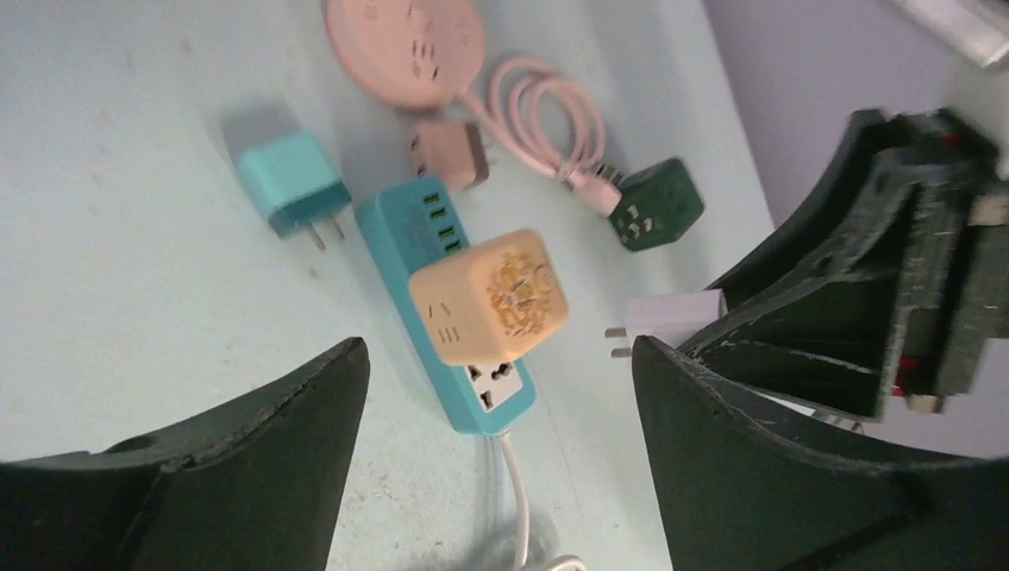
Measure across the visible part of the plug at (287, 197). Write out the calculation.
True span ≈ 4.4 cm
Edge pixels: (262, 215), (333, 167)
Span in the image = √((333 - 262)² + (215 - 167)²) = 86 px
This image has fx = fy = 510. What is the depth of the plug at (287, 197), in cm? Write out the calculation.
Distance from the camera = focal length × true span / span in the image = 510 × 4.4 / 86 = 26.1 cm
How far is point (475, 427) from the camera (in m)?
0.30
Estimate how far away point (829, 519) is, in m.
0.06
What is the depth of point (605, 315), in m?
0.42
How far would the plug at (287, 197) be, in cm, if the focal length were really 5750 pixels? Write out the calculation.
Distance from the camera = focal length × true span / span in the image = 5750 × 4.4 / 86 = 294.2 cm
